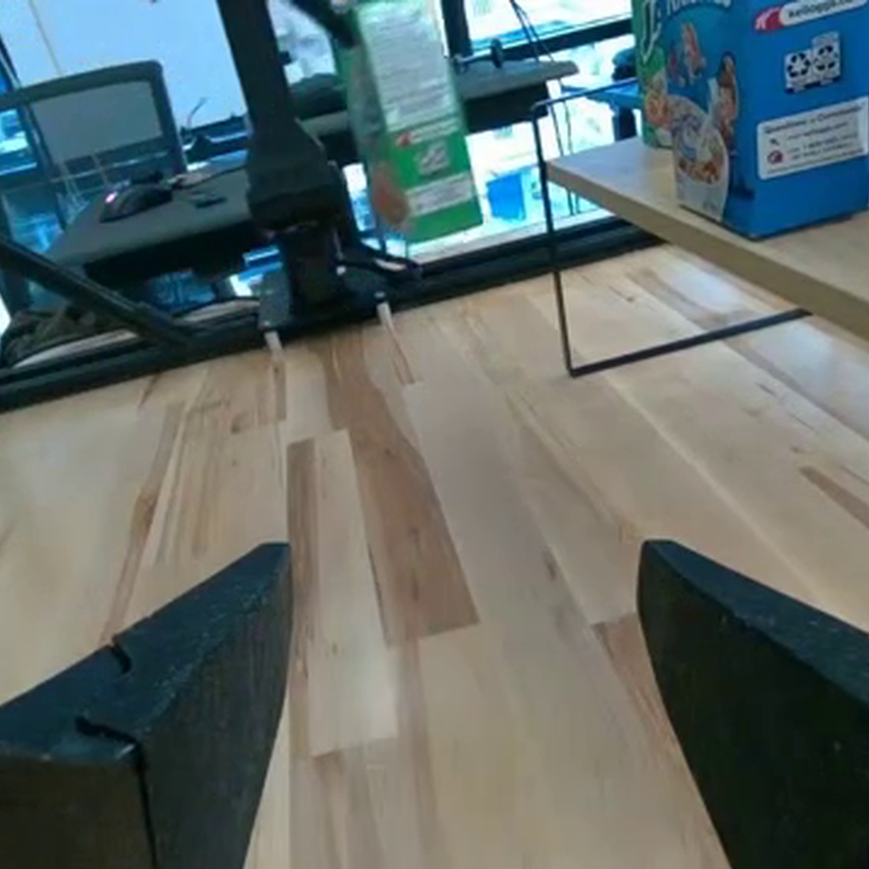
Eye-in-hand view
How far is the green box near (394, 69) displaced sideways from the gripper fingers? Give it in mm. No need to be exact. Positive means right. -15
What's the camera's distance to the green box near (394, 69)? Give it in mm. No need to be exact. 391
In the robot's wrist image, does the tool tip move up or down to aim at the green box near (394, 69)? up
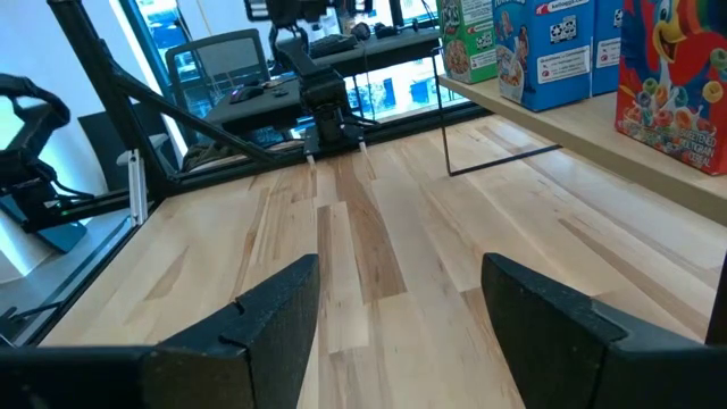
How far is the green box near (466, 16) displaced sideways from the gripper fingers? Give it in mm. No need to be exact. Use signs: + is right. 83
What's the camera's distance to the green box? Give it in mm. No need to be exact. 364
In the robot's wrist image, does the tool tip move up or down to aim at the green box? up
